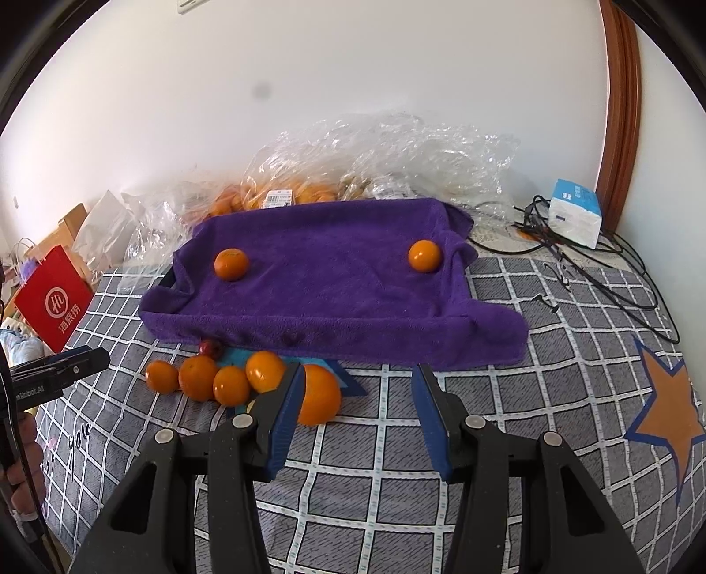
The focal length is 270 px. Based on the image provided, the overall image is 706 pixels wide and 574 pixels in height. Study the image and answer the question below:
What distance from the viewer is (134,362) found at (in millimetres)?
220

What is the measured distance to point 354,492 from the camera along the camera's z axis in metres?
0.14

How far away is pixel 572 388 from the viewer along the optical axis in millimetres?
159

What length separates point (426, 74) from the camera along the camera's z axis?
31.9cm

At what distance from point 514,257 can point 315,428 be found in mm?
277

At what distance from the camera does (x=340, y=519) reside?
0.13 m

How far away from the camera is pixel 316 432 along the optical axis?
17.3 centimetres

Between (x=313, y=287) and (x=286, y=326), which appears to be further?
(x=313, y=287)

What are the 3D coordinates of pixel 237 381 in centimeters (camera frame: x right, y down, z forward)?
(-9.0, 6.0, 18.2)

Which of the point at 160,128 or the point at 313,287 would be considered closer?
the point at 313,287

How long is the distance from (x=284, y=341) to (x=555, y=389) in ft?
0.73

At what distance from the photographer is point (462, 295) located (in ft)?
0.68

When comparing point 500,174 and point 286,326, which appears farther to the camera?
point 500,174

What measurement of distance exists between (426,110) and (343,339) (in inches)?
15.86

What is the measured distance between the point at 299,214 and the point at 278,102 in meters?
0.25

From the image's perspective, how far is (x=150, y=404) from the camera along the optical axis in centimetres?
18.7

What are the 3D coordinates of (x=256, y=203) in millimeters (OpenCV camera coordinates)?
(-173, -164, 417)

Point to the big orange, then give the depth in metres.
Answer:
[320,393], 0.164 metres
